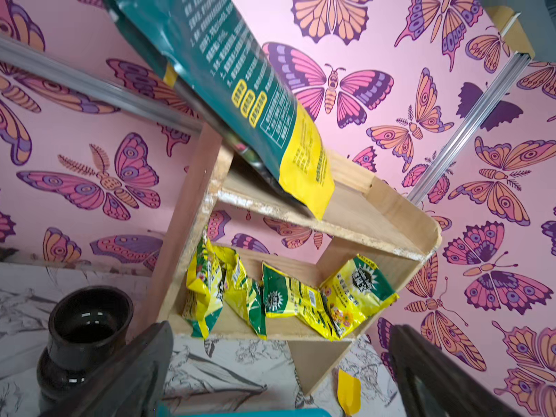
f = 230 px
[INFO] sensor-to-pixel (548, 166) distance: 58.3 centimeters.
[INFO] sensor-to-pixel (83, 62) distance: 39.5 centimeters.
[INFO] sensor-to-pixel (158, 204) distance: 57.1 centimeters.
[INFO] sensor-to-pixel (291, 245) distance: 79.0 centimeters.
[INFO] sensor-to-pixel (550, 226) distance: 56.1 centimeters.
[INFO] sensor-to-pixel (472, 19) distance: 58.8 centimeters.
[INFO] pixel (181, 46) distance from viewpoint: 15.4 centimeters.
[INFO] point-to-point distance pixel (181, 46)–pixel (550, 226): 84.7 centimeters.
